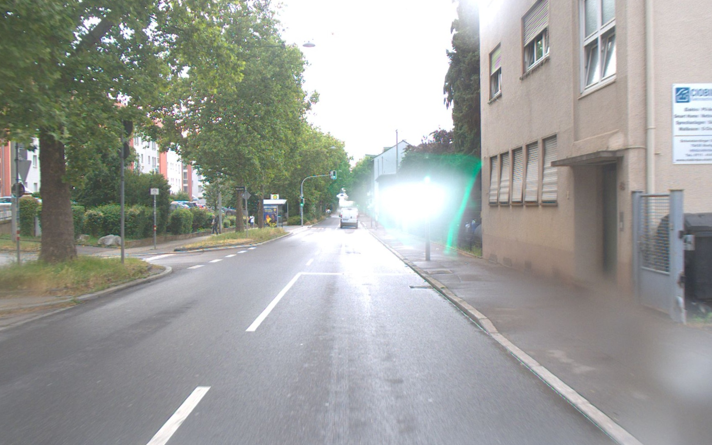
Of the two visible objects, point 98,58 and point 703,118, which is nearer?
point 703,118

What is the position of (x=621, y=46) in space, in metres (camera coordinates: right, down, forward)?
(4.30, -2.72, 10.96)

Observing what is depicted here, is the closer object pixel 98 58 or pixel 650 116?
pixel 650 116

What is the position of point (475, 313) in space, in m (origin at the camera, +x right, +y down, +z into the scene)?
(1.86, 1.35, 10.62)

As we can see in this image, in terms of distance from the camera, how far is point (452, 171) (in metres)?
31.2

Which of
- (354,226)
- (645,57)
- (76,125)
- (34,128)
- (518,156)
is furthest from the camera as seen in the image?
(354,226)

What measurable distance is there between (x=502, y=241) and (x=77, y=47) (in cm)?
1228

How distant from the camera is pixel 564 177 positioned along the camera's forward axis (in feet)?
46.3

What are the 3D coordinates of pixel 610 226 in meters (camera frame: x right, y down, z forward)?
(4.92, 0.07, 13.10)

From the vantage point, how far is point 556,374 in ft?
22.1

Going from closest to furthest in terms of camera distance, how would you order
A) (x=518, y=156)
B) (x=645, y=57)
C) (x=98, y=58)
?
(x=645, y=57)
(x=98, y=58)
(x=518, y=156)

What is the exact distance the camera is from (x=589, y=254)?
13.3 m

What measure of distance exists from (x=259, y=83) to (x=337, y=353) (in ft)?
105

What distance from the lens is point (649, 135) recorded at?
10619 mm

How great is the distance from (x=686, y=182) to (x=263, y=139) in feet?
98.5

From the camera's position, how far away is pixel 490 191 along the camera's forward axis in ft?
70.7

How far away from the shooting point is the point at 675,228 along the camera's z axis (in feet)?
30.8

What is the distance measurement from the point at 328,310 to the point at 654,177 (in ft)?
18.2

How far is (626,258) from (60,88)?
11.6m

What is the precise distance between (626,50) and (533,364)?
6.60 meters

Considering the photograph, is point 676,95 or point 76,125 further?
point 76,125

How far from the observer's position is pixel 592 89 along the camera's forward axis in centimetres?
1258

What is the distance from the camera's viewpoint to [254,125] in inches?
1488
